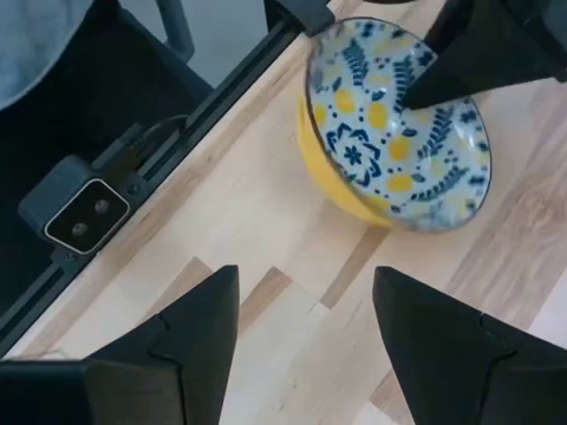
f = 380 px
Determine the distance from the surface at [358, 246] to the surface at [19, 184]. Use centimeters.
50.4 cm

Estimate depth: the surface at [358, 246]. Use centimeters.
23.3 cm

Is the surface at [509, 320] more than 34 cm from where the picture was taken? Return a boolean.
False

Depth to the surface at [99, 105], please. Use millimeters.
568 mm

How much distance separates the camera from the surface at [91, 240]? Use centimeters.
23.2 cm

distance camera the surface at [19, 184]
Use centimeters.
51.6 cm

